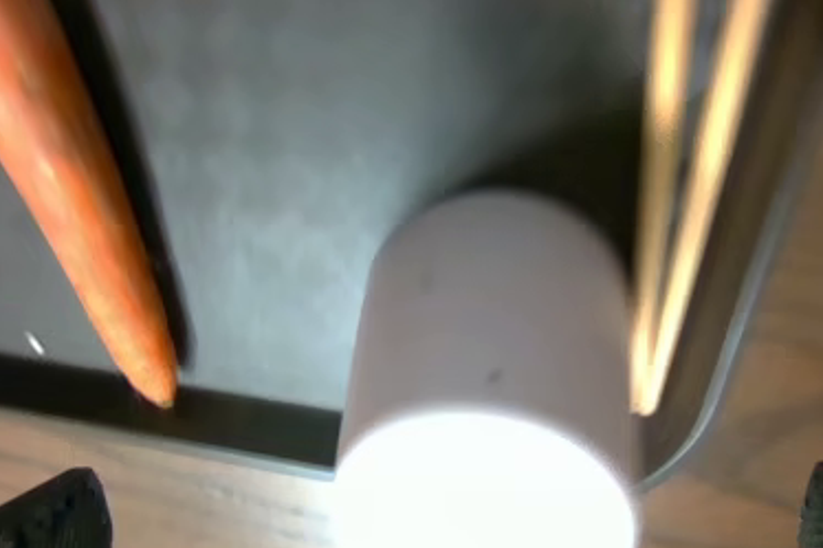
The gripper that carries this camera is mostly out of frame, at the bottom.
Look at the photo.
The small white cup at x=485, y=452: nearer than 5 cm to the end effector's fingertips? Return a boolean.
true
